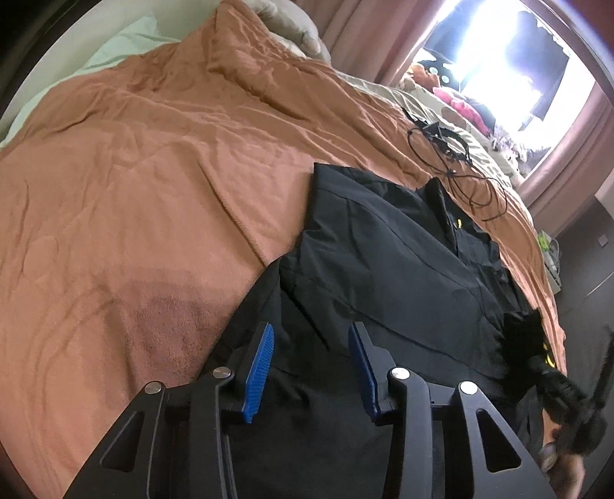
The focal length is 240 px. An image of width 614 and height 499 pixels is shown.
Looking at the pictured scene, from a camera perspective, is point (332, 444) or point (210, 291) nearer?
point (332, 444)

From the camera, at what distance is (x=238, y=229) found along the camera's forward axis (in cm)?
22.3

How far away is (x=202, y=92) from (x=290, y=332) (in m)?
0.54

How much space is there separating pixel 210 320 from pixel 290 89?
52.2 centimetres

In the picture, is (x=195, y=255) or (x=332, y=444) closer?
(x=332, y=444)

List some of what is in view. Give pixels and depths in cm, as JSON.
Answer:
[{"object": "brown blanket", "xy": [134, 191], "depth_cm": 19.8}, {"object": "black jacket", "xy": [403, 268], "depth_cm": 25.0}]

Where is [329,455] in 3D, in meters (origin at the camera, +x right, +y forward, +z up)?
(0.014, 0.122, -0.129)

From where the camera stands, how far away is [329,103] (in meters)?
0.45

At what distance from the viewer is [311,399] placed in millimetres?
148

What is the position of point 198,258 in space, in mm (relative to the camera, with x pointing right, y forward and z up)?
(-96, 189, 7)

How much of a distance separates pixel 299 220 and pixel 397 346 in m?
0.17

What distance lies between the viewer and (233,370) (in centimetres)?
7.7

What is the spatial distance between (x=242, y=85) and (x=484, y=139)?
59.26 inches

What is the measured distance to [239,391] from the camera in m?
0.07

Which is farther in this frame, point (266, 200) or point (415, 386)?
point (266, 200)

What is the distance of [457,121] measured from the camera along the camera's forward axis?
40.97 inches

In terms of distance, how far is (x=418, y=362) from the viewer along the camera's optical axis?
7.39 inches

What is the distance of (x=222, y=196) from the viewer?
237 mm
